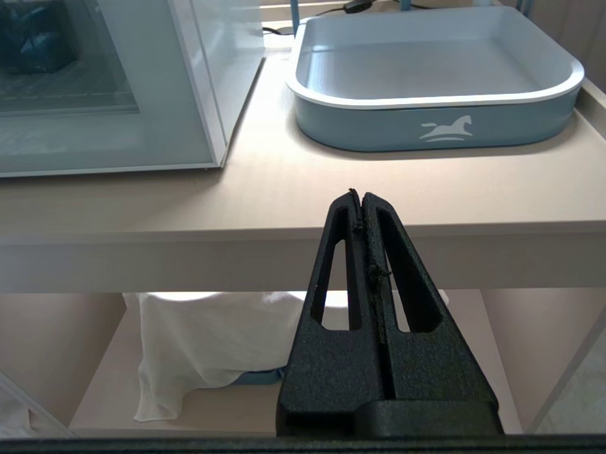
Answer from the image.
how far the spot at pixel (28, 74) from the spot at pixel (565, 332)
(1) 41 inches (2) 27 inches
2
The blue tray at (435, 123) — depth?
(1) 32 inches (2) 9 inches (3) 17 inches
3
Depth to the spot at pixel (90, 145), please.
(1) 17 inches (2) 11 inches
1
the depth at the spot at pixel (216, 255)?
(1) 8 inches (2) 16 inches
2
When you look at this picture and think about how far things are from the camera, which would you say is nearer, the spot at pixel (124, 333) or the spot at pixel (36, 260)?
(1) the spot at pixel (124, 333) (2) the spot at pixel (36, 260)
2
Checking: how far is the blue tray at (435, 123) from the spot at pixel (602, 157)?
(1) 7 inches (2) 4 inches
1
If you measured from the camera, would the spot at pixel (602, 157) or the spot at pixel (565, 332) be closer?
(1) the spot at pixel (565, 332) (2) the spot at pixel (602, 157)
2
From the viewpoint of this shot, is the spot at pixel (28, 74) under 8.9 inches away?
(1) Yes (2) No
2
